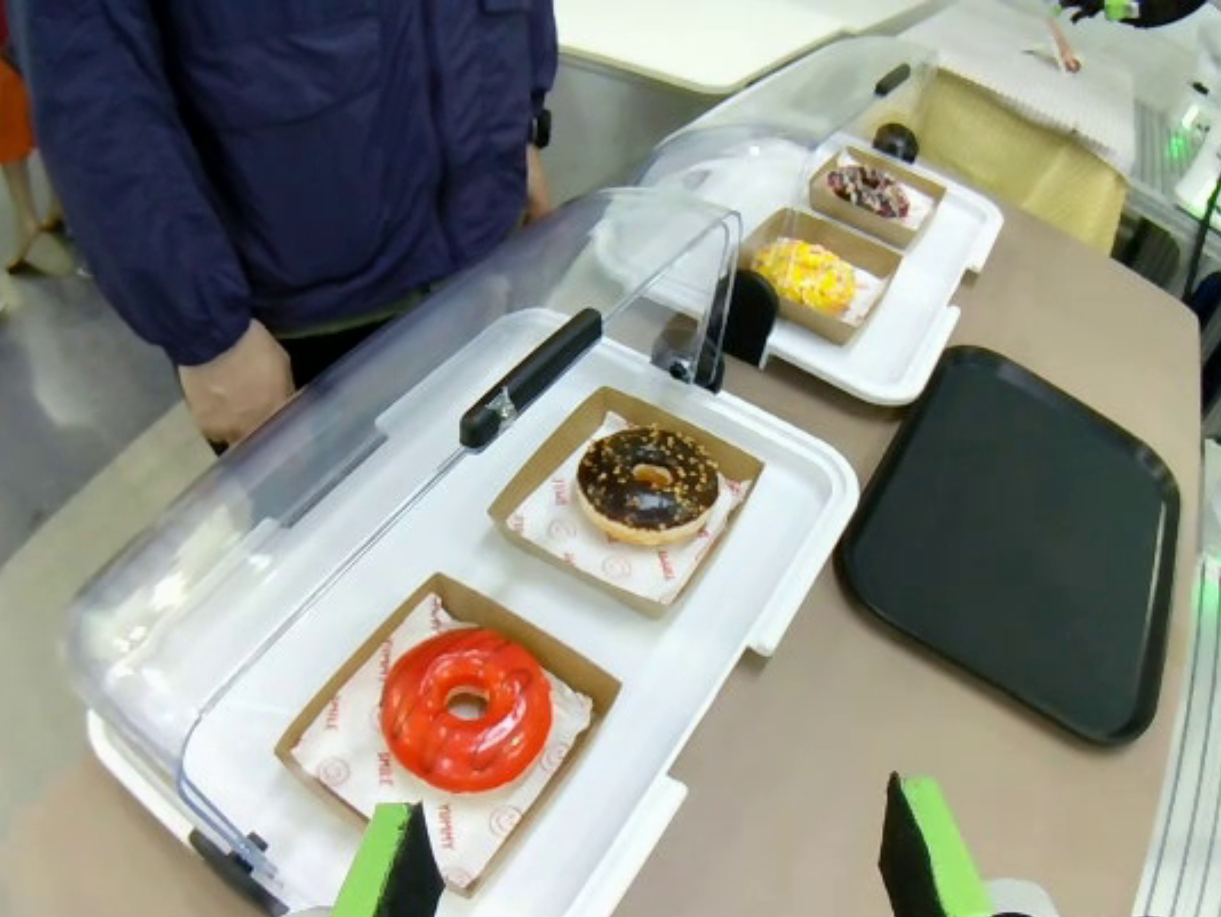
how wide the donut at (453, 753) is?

~8.9 centimetres

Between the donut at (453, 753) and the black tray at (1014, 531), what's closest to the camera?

The donut

